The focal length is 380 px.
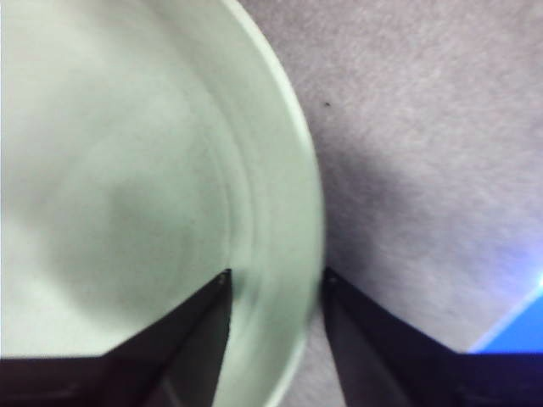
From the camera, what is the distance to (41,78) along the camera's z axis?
0.427 ft

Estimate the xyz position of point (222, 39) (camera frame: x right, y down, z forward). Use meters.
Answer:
(-0.016, -0.047, 0.111)

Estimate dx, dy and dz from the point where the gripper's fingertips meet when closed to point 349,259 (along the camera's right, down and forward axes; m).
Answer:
(0.026, -0.007, 0.006)

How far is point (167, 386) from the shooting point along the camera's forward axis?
75mm

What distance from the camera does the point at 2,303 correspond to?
0.141 m

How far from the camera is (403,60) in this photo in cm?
13.2

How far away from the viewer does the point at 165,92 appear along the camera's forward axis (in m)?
0.130

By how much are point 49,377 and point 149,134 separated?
0.307 ft

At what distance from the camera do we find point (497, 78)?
131 mm

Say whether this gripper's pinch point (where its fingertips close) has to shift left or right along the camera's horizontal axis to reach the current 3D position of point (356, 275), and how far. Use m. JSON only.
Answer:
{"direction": "right", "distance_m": 0.029}

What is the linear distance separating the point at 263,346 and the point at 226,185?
55 millimetres

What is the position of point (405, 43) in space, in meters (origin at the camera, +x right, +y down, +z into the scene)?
(0.043, -0.054, 0.131)

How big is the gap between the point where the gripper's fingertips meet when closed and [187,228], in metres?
0.037

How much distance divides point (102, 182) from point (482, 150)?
13.2cm

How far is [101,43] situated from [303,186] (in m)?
0.081

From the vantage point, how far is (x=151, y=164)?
0.440 feet

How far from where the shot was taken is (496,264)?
13.6 centimetres

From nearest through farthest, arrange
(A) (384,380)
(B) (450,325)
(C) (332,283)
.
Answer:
1. (A) (384,380)
2. (C) (332,283)
3. (B) (450,325)

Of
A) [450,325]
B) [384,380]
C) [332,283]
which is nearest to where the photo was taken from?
[384,380]

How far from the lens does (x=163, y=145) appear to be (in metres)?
0.133

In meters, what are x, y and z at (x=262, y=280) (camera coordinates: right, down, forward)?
(-0.005, 0.025, 0.128)

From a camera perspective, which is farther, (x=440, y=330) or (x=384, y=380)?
(x=440, y=330)

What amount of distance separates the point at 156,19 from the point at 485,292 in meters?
0.142

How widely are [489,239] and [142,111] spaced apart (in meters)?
0.128

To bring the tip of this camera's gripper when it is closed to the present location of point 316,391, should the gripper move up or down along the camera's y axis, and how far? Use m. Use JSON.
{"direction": "down", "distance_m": 0.043}

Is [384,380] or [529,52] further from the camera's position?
[529,52]
